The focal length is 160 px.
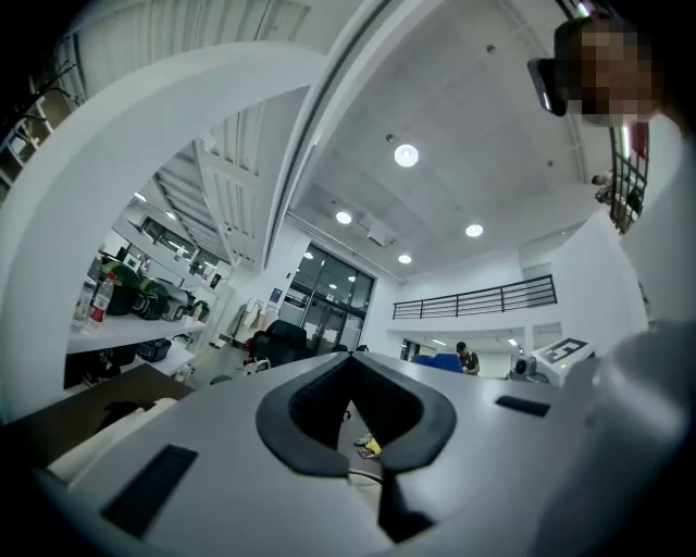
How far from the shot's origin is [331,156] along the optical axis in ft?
14.364

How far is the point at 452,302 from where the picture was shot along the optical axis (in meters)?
5.169

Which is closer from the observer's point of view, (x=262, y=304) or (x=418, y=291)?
(x=262, y=304)

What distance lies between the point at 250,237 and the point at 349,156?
3.600 meters

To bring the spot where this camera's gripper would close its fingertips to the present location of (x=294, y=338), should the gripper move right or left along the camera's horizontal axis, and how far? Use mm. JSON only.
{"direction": "left", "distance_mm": 470}

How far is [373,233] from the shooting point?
18.342ft

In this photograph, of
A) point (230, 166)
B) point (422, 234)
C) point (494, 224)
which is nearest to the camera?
point (230, 166)

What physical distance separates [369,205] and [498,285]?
5108 millimetres

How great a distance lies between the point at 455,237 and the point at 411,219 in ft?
5.955

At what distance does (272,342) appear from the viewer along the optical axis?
1.202 metres

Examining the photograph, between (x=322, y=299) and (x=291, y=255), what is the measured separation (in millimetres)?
2020

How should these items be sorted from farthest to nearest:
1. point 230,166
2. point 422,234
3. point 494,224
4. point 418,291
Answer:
1. point 418,291
2. point 422,234
3. point 494,224
4. point 230,166

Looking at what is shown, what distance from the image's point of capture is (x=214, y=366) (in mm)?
2384

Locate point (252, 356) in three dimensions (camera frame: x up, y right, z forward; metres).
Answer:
(-0.625, -0.712, 1.044)

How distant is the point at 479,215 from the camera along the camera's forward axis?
4361mm

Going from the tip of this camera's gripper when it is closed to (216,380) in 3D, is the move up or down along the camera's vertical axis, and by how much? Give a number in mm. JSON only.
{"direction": "down", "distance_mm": 586}

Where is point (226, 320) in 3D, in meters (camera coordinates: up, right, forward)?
(-1.429, -3.632, 4.143)

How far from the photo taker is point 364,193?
526.6 centimetres

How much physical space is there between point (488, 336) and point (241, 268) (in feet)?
26.978

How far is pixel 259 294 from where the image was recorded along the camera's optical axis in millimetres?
4852

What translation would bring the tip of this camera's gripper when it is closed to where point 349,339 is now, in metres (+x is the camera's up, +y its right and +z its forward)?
(-2.613, 0.043, 6.092)

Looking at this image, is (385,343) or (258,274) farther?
(385,343)

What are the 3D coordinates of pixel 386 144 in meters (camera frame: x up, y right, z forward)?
(3.436, 1.021, 3.658)

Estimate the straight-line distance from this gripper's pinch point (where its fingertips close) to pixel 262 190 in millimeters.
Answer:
2192

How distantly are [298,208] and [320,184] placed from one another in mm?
1472

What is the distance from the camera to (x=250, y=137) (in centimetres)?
131.5

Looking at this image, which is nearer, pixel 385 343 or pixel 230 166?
pixel 230 166
